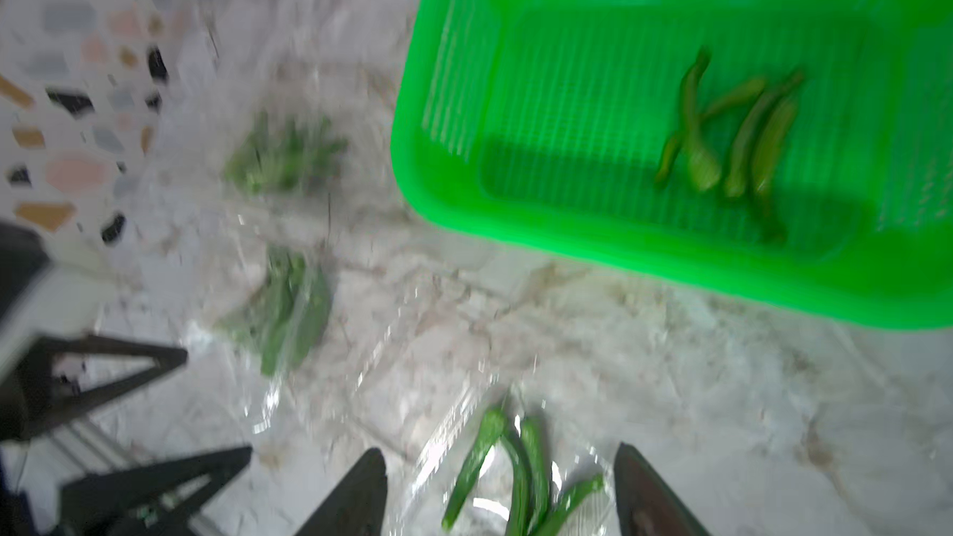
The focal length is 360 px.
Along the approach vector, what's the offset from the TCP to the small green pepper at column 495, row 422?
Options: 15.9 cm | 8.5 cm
15.9 cm

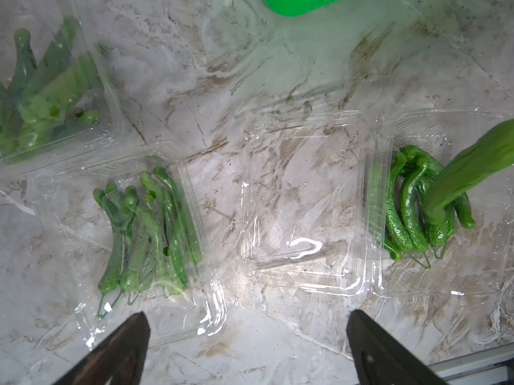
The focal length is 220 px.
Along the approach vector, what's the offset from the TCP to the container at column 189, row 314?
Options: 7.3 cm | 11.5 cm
11.5 cm

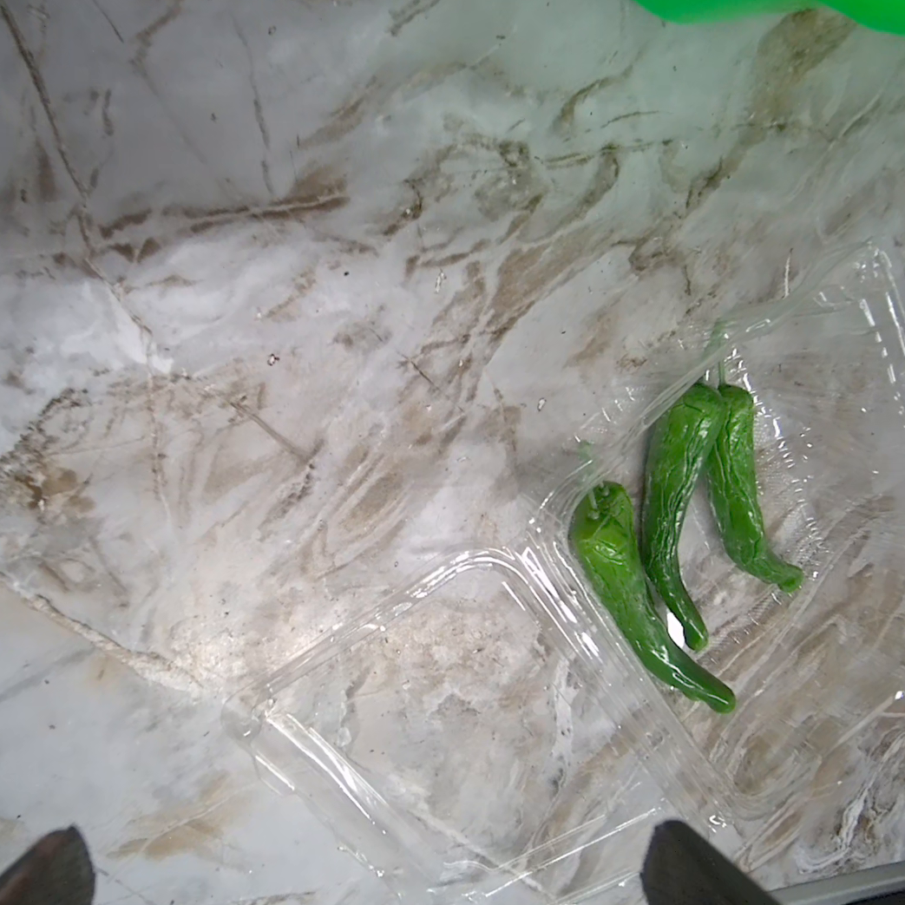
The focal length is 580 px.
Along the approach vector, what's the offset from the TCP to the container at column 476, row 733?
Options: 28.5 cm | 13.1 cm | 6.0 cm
13.1 cm

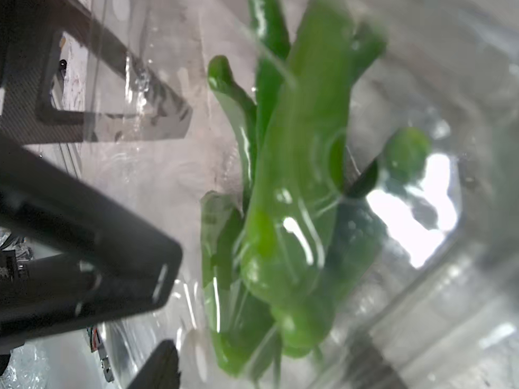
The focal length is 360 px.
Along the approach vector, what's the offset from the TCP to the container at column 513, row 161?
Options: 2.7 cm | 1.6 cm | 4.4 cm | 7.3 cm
2.7 cm

